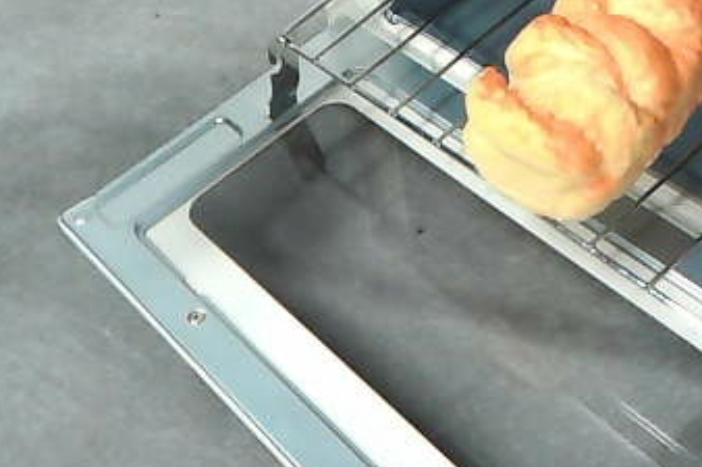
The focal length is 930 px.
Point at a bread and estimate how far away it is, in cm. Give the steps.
Location: (617, 67)
Endpoints: (553, 9), (680, 132)
Size in pixels = √((680 - 553)² + (132 - 9)²) = 177 px
Physical size ≈ 5.6 cm
Depth = focal length · physical size / size in pixels = 930 · 5.6 / 177 = 29.4 cm
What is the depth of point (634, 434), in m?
0.345
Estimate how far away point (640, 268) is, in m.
0.363
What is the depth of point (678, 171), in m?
0.368
